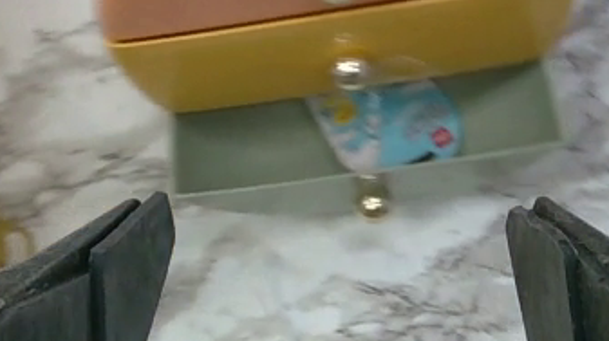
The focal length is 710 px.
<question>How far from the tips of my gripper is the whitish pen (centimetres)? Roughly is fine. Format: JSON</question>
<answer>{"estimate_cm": null}</answer>
